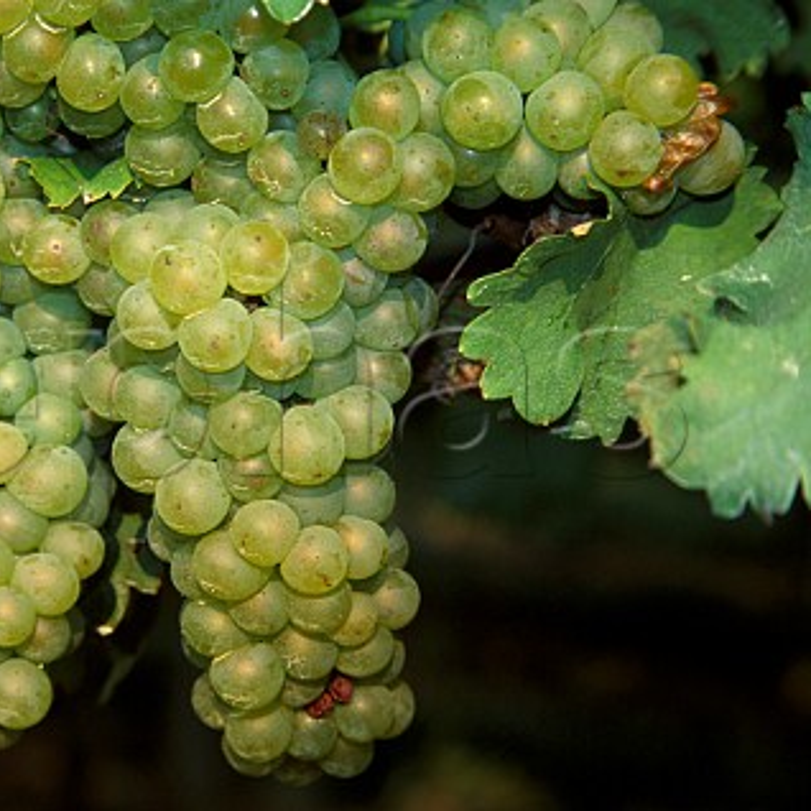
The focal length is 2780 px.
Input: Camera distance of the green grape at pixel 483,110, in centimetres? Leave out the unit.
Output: 48
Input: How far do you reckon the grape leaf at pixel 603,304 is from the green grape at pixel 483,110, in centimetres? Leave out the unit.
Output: 5
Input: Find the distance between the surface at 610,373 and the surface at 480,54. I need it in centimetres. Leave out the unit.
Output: 6
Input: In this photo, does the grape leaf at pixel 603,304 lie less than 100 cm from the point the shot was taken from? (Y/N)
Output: Y
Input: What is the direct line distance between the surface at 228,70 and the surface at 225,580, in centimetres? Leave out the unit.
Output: 9
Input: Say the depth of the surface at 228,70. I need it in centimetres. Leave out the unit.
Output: 48
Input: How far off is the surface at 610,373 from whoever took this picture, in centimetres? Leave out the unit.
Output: 51
